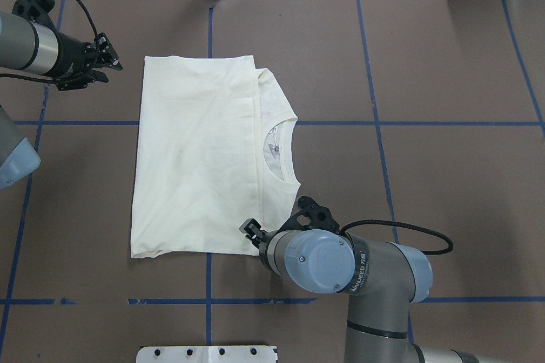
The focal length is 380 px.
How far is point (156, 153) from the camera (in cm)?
85.4
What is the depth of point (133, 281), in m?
0.768
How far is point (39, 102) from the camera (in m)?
0.911
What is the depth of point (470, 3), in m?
1.034
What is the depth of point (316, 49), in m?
0.979
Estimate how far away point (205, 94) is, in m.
0.904
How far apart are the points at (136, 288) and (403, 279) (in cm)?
50.1
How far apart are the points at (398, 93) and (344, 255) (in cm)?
62.6
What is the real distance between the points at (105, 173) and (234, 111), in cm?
33.3
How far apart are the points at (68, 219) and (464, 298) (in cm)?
83.9
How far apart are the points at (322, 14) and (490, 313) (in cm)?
79.9
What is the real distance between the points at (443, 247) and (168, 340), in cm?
59.9
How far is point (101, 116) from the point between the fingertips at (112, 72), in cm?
16.7
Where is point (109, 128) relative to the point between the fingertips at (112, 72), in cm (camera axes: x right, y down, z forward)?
-4.4, 10.0, 12.8
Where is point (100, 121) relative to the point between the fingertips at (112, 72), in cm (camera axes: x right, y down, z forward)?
-6.6, 8.3, 13.3
